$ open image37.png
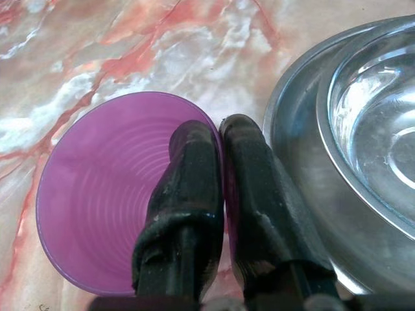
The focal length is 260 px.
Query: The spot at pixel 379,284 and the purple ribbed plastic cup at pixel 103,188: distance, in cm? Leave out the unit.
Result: 13.7
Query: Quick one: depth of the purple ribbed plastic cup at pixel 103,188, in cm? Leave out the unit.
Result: 12.6
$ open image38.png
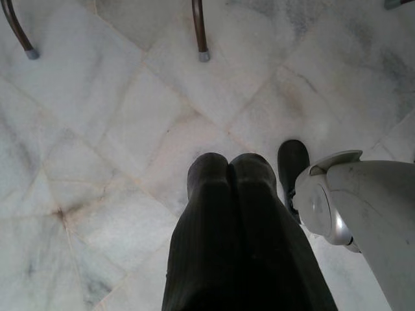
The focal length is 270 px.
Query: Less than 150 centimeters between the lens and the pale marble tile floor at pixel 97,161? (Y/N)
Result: Y
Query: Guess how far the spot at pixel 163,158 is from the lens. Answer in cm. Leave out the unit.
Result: 66.1
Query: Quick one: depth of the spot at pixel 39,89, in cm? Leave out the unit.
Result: 69.4
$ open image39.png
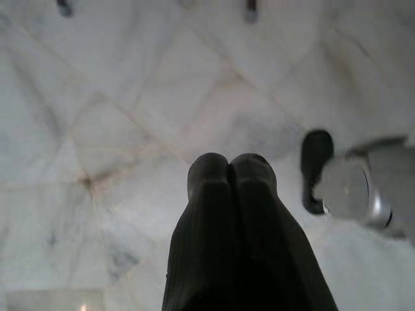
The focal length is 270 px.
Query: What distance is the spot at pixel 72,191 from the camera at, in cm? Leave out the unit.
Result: 70.1
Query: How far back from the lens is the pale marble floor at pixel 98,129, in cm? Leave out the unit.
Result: 67.0
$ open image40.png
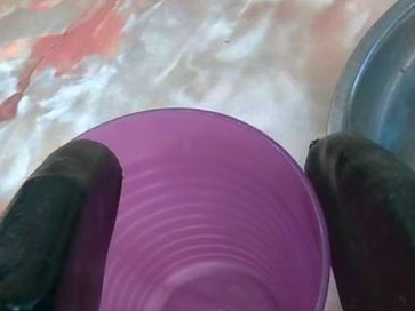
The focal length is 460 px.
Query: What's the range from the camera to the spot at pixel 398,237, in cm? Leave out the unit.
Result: 6.4
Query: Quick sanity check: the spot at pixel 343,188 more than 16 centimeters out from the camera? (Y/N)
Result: N
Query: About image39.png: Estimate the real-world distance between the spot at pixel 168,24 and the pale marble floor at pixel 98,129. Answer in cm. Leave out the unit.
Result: 31.0
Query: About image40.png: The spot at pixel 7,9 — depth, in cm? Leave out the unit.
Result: 33.8
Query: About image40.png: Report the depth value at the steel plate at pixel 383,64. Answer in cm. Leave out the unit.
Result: 18.9
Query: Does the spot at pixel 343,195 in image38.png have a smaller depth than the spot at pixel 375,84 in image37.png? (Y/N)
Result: N
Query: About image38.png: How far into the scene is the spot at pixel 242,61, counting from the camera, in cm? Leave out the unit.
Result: 61.8
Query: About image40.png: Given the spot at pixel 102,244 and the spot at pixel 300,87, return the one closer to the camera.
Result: spot at pixel 102,244
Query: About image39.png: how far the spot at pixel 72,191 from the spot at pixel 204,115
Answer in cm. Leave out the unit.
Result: 40.7
